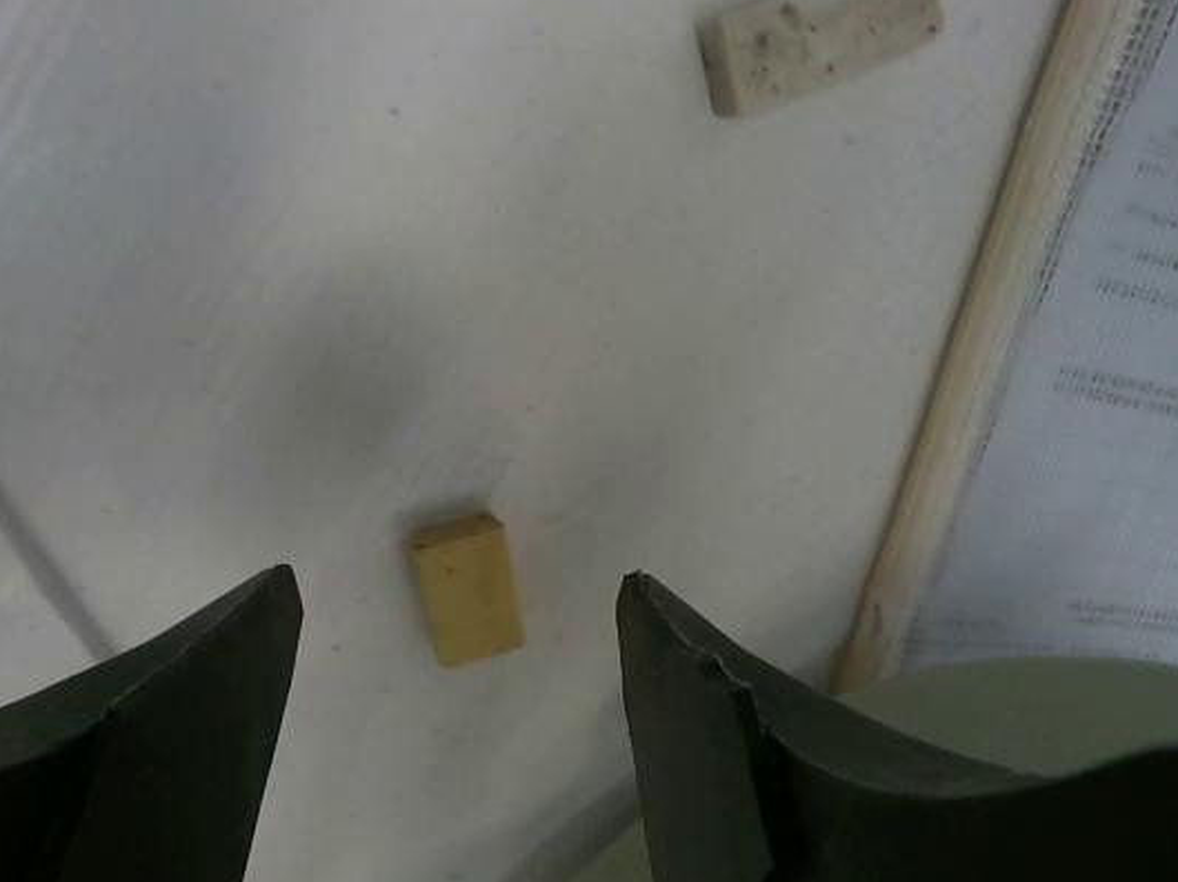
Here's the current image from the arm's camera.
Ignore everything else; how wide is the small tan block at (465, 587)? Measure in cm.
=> Around 2.4 centimeters.
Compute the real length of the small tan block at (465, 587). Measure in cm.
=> Around 3.8 centimeters.
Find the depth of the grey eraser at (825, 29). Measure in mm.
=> Around 188 millimeters.
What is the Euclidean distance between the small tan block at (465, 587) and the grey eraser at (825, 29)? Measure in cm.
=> Around 14.7 centimeters.
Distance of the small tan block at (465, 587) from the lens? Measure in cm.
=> Around 20.5 centimeters.
